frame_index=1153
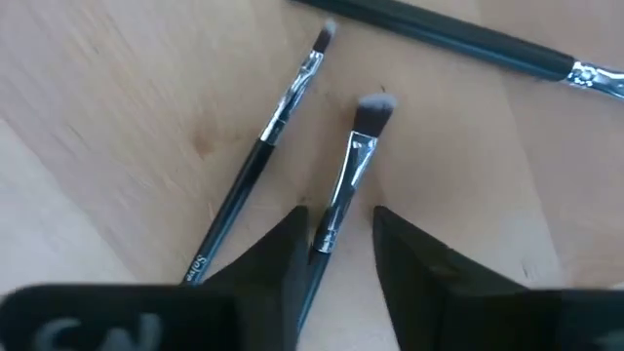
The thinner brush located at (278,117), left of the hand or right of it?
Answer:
left
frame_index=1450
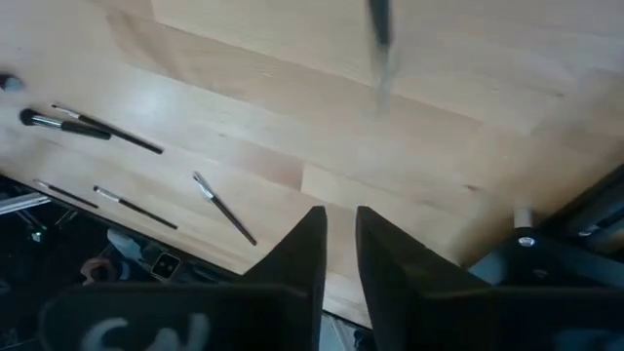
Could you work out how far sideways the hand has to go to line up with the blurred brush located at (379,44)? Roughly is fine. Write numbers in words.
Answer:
three centimetres to the right
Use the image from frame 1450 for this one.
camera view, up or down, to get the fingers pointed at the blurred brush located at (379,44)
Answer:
up
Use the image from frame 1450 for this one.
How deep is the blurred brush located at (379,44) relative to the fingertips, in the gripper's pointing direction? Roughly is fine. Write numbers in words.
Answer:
ten centimetres
